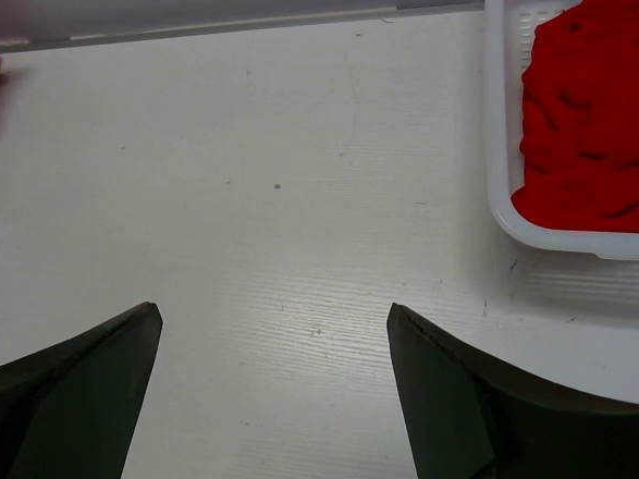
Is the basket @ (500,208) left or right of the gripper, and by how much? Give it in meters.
right: 0.144
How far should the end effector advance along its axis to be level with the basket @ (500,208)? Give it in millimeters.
127
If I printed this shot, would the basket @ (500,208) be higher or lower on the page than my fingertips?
higher
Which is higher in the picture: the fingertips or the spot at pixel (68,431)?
the fingertips
